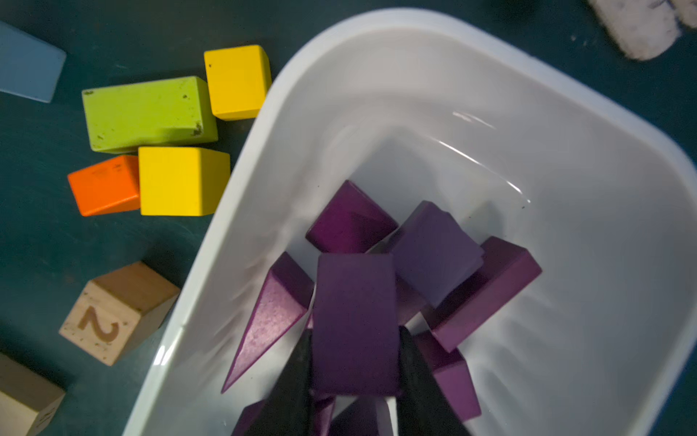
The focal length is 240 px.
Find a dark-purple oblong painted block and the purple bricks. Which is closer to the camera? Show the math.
Dark-purple oblong painted block: at (354, 302), depth ≈ 8.4 cm
Purple bricks: at (351, 222), depth ≈ 11.7 cm
Depths: 8.4 < 11.7
Answer: dark-purple oblong painted block
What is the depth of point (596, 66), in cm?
14.1
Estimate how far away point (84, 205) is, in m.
0.12
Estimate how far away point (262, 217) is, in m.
0.10
